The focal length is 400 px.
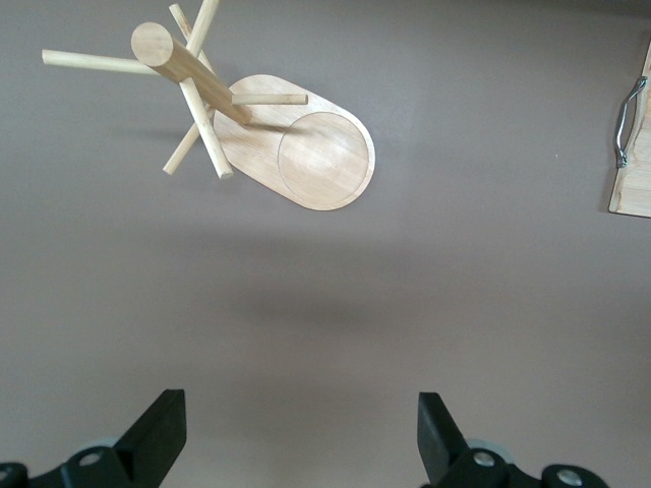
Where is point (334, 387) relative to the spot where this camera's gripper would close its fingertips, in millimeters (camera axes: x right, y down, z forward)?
(18, 144, 419)

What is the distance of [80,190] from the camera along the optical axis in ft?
1.701

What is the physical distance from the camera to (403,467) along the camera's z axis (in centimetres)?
61.2

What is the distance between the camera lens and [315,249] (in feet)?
1.779

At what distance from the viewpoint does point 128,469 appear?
110mm

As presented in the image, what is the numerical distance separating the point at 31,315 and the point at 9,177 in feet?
0.628

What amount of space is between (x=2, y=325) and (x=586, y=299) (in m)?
0.833

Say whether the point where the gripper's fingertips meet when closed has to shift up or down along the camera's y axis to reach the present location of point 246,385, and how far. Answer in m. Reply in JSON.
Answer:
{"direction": "down", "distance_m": 0.140}

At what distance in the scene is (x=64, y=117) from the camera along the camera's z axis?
50.1cm

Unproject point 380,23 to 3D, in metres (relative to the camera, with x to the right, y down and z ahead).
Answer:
(0.065, -0.281, 0.490)

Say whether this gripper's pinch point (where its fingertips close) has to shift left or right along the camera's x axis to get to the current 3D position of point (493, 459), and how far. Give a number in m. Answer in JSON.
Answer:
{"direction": "right", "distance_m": 0.054}

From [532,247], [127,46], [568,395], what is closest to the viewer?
[127,46]

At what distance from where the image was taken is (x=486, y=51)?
19.63 inches

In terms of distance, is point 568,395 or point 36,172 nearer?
point 36,172

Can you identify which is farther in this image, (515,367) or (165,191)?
(515,367)

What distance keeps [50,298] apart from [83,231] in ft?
0.362

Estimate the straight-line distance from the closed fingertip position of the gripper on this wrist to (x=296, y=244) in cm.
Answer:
38.3

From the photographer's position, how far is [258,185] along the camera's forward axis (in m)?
0.524

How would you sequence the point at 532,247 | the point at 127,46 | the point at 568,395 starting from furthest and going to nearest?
the point at 568,395
the point at 532,247
the point at 127,46

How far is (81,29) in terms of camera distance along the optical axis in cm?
48.2

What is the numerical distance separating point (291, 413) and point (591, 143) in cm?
56.7

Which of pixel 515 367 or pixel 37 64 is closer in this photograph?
pixel 37 64

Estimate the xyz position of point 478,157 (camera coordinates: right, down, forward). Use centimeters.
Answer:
(20.0, -12.2, 52.4)

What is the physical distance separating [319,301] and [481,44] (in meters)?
0.398

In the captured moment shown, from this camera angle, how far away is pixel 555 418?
603 millimetres

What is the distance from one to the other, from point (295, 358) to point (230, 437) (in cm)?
16.4

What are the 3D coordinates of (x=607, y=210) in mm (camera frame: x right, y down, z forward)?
(387, -52, 542)
